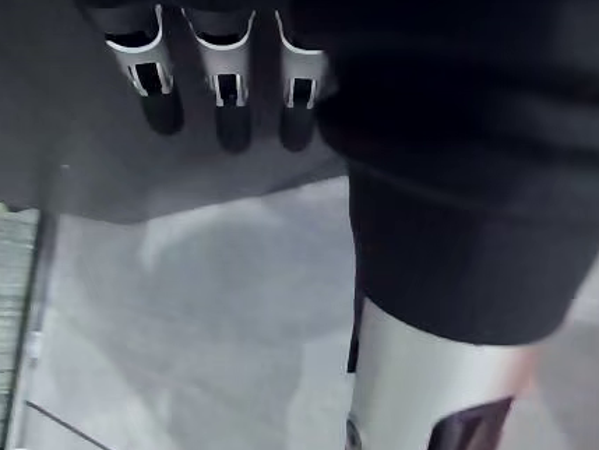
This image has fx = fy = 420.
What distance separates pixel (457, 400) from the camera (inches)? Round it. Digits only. 3
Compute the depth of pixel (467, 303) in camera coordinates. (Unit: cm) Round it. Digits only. 6
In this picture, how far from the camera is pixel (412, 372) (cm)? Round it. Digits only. 8
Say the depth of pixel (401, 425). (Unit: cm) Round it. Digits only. 9
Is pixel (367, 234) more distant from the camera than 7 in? nope
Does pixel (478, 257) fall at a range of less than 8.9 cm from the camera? yep
